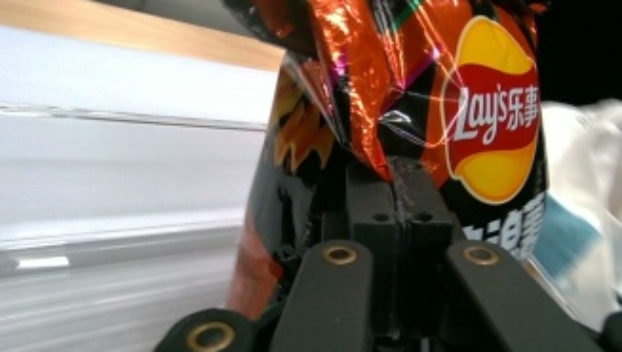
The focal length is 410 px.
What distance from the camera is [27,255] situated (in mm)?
200

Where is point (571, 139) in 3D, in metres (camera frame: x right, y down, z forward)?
(0.233, -0.032, 0.350)

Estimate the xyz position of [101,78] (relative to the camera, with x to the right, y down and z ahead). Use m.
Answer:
(-0.150, -0.070, 0.311)

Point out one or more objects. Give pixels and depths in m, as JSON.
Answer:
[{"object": "chip bag", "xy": [415, 99], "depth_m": 0.117}]

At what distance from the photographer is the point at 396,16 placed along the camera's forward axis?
0.11m

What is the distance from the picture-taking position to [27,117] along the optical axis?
25.8cm

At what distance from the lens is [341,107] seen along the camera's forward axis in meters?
0.10

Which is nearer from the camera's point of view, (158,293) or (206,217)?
(158,293)

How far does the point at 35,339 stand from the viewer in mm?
178

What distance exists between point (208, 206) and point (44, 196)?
0.279 feet

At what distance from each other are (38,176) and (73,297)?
3.03 inches

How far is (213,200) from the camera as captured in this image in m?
0.27

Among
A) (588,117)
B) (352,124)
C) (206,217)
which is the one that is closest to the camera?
(352,124)

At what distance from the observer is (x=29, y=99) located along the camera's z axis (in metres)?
0.27

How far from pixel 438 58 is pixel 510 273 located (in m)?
0.07

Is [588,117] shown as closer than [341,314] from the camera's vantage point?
No

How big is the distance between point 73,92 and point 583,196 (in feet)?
1.25

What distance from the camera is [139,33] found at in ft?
1.28
